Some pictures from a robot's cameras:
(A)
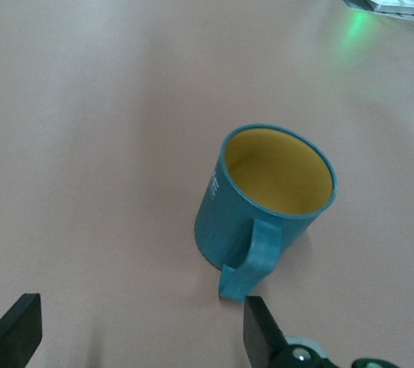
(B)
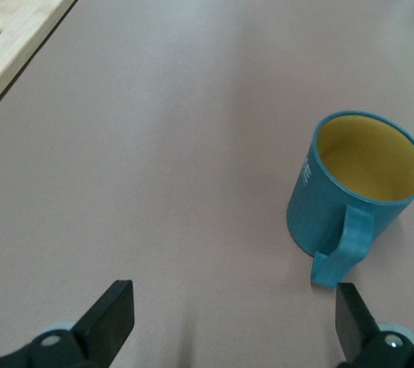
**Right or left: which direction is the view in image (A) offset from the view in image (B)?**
right

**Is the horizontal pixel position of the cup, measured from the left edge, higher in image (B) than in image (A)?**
yes

